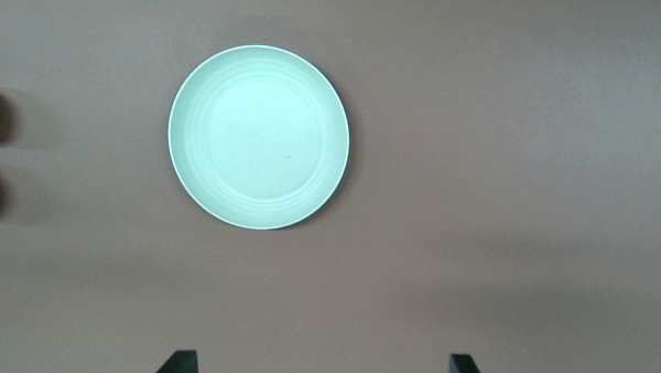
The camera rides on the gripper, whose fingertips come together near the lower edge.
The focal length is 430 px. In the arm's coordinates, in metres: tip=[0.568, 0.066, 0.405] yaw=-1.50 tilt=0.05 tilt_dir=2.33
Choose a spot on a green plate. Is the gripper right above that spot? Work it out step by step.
Green plate: pixel (259, 136)
Where the gripper would land: (354, 207)
Offset right in the image ≈ -0.122 m
Offset up in the image ≈ 0.094 m
Image right, in the arm's axes = (cos(yaw), sin(yaw)) = (cos(-1.50), sin(-1.50)) = (0.071, -0.997)
Image up, in the arm's axes = (-sin(yaw), cos(yaw)) = (0.997, 0.071)
Move = offset right × image right + offset up × image up = -0.122 × (0.071, -0.997) + 0.094 × (0.997, 0.071) = (0.085, 0.128) m
New position = tip + move = (0.568, 0.066) + (0.085, 0.128) = (0.653, 0.194) m
Length of the move = √(0.085² + 0.128²) = 0.154 m
Lined up (within 0.02 m)? 0.154 ≥ 0.02, so no
